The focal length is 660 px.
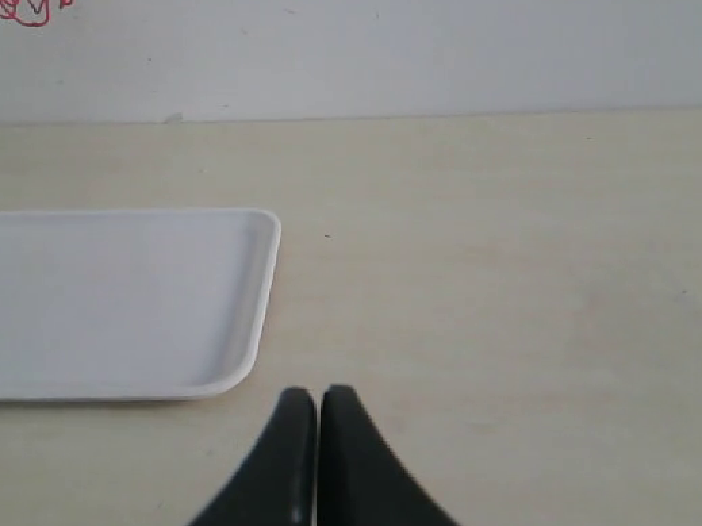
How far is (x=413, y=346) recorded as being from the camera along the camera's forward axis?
1.277 ft

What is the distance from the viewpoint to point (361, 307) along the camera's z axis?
0.421 meters

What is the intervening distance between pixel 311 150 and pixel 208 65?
140mm

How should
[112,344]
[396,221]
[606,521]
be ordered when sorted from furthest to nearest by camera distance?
[396,221] → [112,344] → [606,521]

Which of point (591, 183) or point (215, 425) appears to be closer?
point (215, 425)

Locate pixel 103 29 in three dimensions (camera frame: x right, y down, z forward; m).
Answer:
(-0.237, -0.224, 0.631)

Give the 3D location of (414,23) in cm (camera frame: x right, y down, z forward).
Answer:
(5.8, -21.8, 61.2)

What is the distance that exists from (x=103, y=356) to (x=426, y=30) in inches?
16.17

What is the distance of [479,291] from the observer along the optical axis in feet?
1.412

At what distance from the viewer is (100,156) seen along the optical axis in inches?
24.73

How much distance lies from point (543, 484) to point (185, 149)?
1.486 feet

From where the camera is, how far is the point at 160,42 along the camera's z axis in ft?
2.088

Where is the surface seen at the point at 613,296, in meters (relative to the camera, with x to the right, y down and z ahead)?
(0.161, 0.021, 0.419)

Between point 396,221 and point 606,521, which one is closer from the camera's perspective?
point 606,521

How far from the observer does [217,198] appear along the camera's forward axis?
1.802ft

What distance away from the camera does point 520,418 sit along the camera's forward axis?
0.343 meters

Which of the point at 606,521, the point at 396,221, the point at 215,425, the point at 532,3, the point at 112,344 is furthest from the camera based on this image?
the point at 532,3

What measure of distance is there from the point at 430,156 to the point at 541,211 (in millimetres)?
126

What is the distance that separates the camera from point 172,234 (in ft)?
1.642

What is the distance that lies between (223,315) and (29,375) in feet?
0.383

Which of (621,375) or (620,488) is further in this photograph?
(621,375)

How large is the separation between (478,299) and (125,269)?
0.244 metres

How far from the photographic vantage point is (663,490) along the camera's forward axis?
0.308 metres
